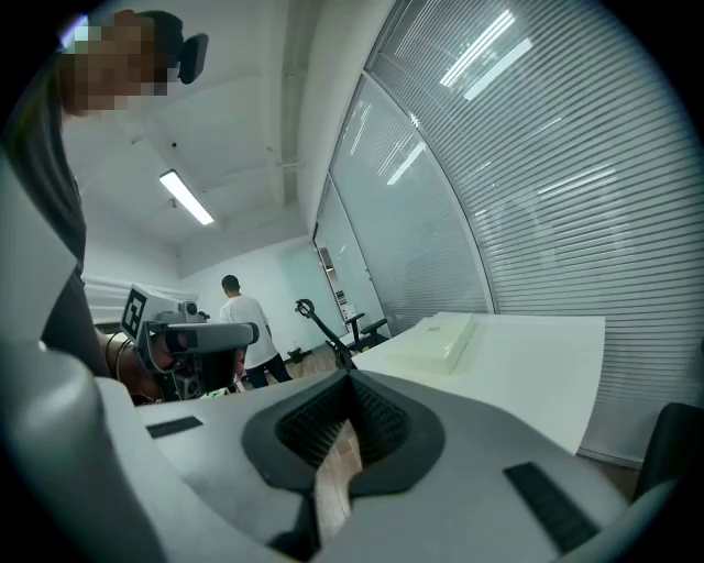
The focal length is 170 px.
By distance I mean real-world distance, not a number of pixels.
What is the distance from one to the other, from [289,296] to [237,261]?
1356mm

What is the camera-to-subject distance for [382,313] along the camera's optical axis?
1.592 meters

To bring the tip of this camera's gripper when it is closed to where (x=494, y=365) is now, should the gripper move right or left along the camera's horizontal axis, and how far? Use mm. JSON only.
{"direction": "right", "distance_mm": 374}

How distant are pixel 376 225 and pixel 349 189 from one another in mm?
484

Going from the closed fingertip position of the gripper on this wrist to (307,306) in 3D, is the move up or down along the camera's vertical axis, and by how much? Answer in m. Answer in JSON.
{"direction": "down", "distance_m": 0.146}

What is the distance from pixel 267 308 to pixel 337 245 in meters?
2.061

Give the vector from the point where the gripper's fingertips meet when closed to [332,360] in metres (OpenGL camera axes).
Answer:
(-0.345, -1.187, -2.430)

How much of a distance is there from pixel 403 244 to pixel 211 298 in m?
3.694

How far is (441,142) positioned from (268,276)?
3429mm

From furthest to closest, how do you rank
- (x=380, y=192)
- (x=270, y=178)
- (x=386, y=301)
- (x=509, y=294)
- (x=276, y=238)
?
(x=276, y=238) > (x=270, y=178) > (x=386, y=301) > (x=380, y=192) > (x=509, y=294)

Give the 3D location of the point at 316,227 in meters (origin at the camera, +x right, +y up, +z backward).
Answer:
(-0.707, 1.044, -2.940)

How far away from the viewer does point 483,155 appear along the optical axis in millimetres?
423

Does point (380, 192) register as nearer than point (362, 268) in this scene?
Yes

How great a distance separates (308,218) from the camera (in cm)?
286.7

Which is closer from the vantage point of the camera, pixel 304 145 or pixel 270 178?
pixel 304 145

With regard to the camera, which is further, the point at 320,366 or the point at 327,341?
the point at 320,366

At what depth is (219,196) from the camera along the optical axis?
2.324 meters

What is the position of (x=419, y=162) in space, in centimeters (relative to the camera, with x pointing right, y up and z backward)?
(31.8, 59.4, -67.7)

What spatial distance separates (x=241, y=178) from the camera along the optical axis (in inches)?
89.01

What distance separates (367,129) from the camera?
2.804ft

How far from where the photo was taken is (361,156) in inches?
40.86

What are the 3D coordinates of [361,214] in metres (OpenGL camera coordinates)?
(0.058, 0.581, -1.346)

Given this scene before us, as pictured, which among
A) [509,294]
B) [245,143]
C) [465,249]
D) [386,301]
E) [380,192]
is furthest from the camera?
[245,143]

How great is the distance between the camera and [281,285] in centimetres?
323.5

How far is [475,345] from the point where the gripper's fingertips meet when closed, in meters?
0.555

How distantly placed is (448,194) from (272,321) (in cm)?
341.2

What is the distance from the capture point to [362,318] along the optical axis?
2125 millimetres
